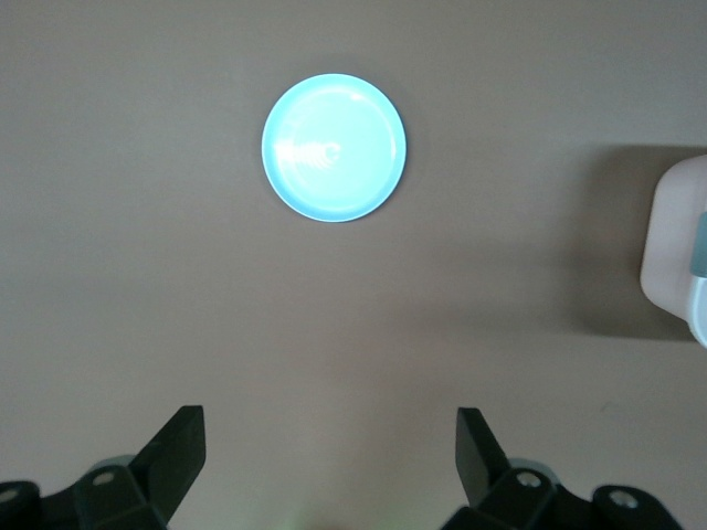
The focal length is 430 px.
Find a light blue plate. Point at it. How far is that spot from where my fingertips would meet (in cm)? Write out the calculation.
Where the fingertips would meet: at (330, 431), depth ≈ 16.4 cm
Light blue plate: at (334, 148), depth ≈ 56.1 cm
Ahead = object depth - fingertip depth = 56.1 - 16.4 = 39.7 cm
Right of the fingertips ≈ -2.0 cm
Down from the fingertips ≈ -22.1 cm
Distance = √(ahead² + right² + down²) = √(39.7² + (-2.0)² + (-22.1)²) = 45.5 cm
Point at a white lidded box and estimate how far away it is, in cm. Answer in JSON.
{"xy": [676, 248], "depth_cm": 48.4}
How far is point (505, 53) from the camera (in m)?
0.535
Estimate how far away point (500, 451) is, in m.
0.121
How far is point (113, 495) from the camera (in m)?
0.098
